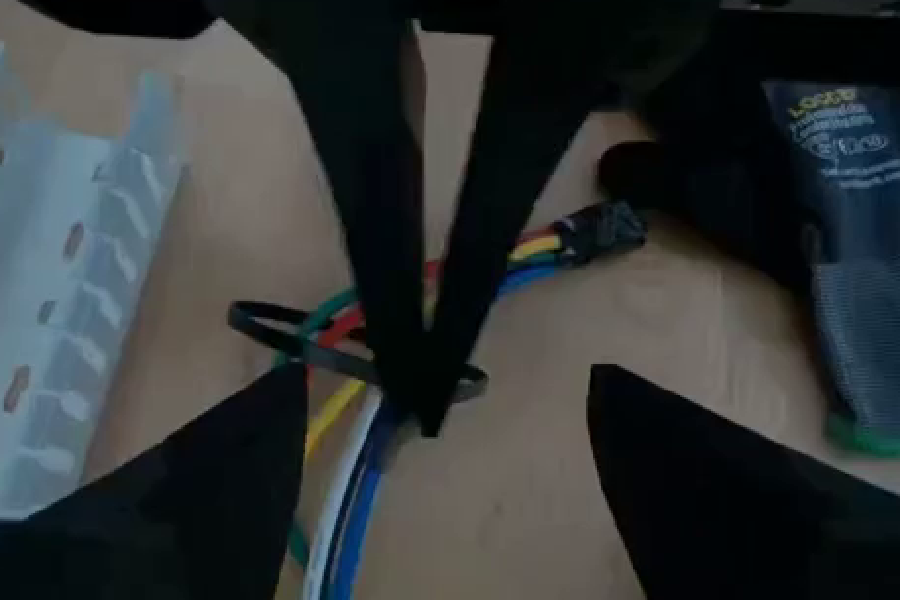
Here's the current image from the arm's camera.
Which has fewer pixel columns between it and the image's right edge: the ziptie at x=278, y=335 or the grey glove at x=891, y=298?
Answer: the grey glove
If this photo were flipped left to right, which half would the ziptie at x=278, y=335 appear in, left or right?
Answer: right
